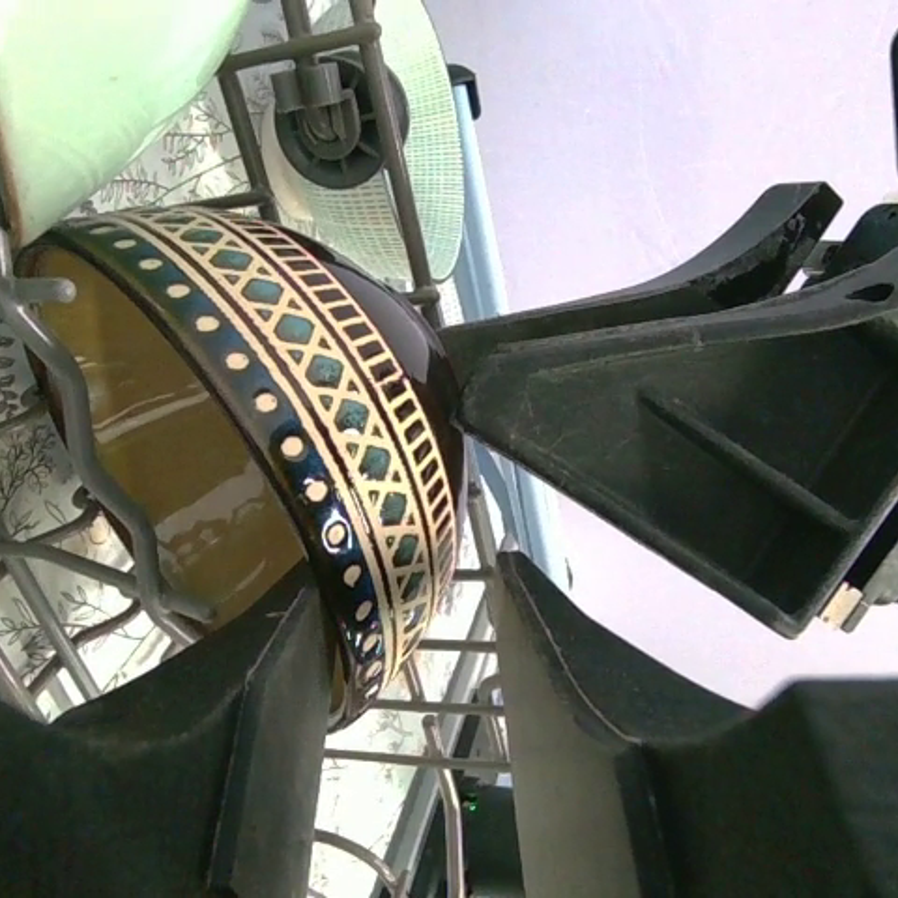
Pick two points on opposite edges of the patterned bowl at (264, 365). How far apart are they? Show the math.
Real size ≈ 8.7 cm
Edges: (164, 210), (409, 652)
Size in pixels = √((409 − 164)² + (652 − 210)²) = 505 px
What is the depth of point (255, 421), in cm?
11.6
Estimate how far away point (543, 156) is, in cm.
60.1
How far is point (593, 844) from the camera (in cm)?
6.2
